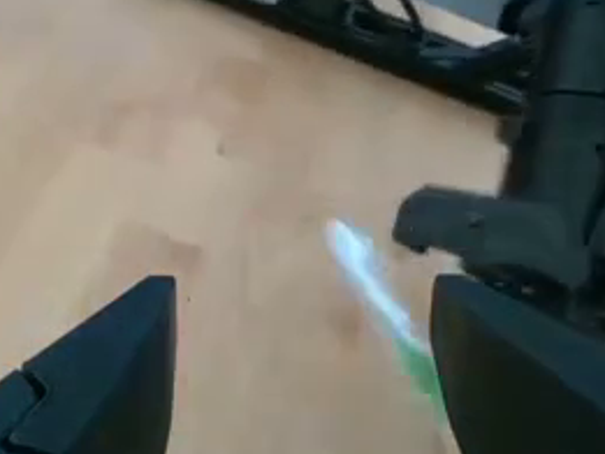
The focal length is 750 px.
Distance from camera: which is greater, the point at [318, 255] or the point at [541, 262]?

The point at [318, 255].

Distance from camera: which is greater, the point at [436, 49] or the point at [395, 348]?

The point at [436, 49].

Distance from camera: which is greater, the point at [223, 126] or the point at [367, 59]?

The point at [367, 59].

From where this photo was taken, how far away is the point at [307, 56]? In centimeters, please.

Around 60.9 centimetres.

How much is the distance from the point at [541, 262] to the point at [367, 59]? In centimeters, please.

Around 43.1 centimetres.

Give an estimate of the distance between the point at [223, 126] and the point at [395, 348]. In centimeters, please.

Around 18.9 centimetres.

